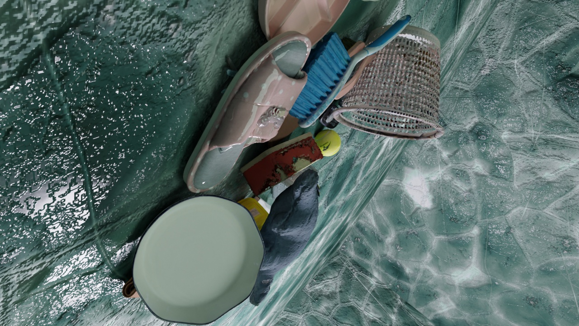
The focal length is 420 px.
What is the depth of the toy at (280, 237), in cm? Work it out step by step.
Edge pixels: (312, 169), (255, 305)
Real span ≈ 27.6 cm
Span in the image = √((312 − 255)² + (305 − 169)²) = 147 px
Depth = focal length × real span ÷ span in the image = 420 × 27.6 ÷ 147 = 78.9 cm
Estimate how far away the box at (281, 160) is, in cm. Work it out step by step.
Edge pixels: (246, 181), (315, 142)
Real span ≈ 15.2 cm
Span in the image = √((315 − 246)² + (181 − 142)²) = 79 px
Depth = focal length × real span ÷ span in the image = 420 × 15.2 ÷ 79 = 80.8 cm
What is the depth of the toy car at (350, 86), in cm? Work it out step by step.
Edge pixels: (361, 66), (337, 100)
Real span ≈ 9.6 cm
Span in the image = √((361 − 337)² + (100 − 66)²) = 42 px
Depth = focal length × real span ÷ span in the image = 420 × 9.6 ÷ 42 = 96.0 cm
